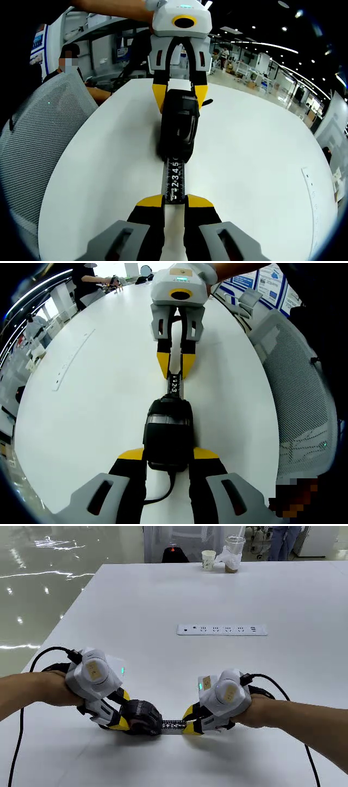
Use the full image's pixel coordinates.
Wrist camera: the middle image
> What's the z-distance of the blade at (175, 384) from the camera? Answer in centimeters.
20.3 centimeters
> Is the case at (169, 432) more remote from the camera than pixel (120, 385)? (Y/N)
N
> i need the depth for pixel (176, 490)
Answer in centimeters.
13.1 centimeters
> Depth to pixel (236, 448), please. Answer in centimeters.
15.7 centimeters
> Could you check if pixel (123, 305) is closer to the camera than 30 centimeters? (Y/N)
N
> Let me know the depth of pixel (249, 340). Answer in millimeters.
292 millimeters
